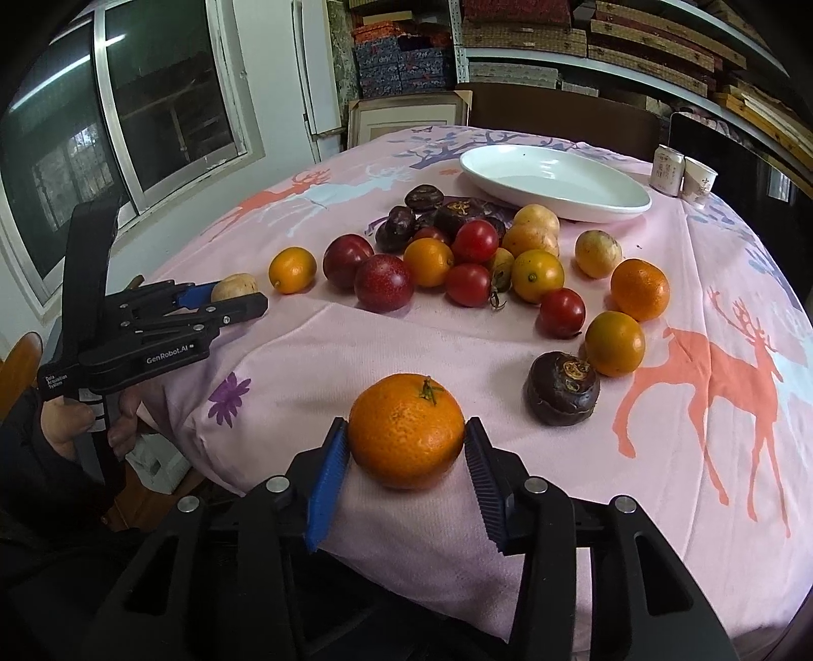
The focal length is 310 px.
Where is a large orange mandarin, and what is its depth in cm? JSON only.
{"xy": [407, 430], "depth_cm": 9.8}
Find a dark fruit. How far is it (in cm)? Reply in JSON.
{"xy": [562, 389], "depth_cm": 13.1}
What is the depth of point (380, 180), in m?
0.403
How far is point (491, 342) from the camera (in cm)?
17.5
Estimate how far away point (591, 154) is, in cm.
50.2
